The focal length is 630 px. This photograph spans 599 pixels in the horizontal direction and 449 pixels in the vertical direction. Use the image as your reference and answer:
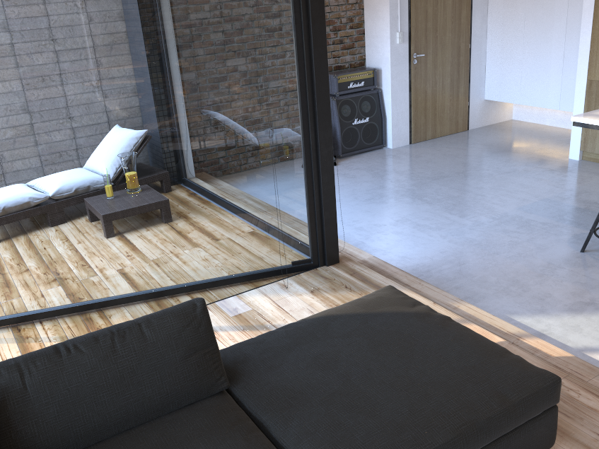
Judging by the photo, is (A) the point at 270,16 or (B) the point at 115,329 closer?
(B) the point at 115,329

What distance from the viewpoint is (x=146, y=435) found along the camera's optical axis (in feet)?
6.84

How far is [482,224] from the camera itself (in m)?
5.10

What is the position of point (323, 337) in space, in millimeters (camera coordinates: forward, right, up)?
(2563, 99, -465)

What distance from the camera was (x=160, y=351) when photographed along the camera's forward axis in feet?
7.10

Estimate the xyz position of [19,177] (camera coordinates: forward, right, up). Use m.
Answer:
(3.48, -1.53, 0.26)

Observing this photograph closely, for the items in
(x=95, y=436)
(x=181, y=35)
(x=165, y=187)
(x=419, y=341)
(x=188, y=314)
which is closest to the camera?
(x=95, y=436)

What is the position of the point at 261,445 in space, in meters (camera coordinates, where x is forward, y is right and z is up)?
(2.02, -0.12, -0.72)

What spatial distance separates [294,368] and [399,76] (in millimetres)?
5565

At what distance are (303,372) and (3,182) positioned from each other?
212 centimetres

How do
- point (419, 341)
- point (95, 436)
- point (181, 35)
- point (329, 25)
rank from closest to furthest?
point (95, 436) → point (419, 341) → point (181, 35) → point (329, 25)

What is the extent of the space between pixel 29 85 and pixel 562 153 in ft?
18.2

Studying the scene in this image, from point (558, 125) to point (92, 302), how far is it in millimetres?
6375

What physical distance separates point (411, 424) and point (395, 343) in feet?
1.56

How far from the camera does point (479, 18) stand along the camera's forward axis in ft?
25.4

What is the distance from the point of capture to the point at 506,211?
5.34m

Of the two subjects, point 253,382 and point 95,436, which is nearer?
point 95,436

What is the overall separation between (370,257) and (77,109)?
2.14 m

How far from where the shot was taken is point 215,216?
383 centimetres

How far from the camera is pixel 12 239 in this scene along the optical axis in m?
3.57

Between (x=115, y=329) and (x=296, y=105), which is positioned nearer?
(x=115, y=329)

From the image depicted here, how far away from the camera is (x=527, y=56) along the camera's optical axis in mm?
7430

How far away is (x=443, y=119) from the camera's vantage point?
25.8ft
